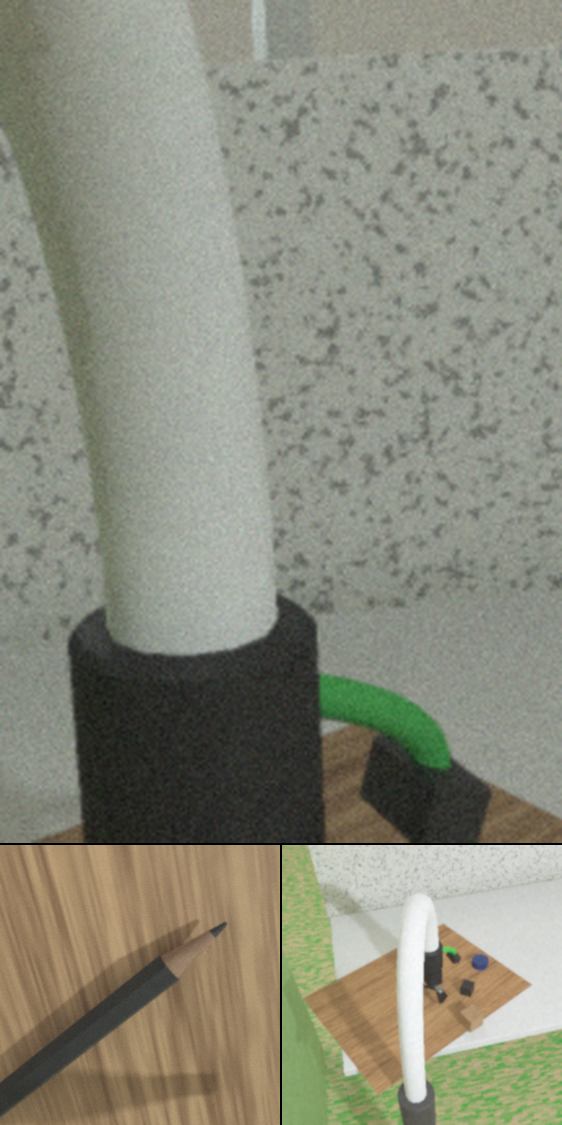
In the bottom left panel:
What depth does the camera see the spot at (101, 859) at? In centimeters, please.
That's 10.1 cm.
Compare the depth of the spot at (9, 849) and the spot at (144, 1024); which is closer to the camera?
The spot at (9, 849), I think.
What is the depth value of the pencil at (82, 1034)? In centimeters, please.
The camera is 11.1 cm from the pencil at (82, 1034).
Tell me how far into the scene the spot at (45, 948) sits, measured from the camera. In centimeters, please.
11.0 cm.
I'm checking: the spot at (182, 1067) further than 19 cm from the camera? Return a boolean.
false
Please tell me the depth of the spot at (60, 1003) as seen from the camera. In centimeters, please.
It's about 11.7 cm away.
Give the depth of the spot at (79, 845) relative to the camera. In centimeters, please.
9.9 cm or so.
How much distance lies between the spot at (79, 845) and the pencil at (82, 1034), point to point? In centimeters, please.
I get 5.5 cm.
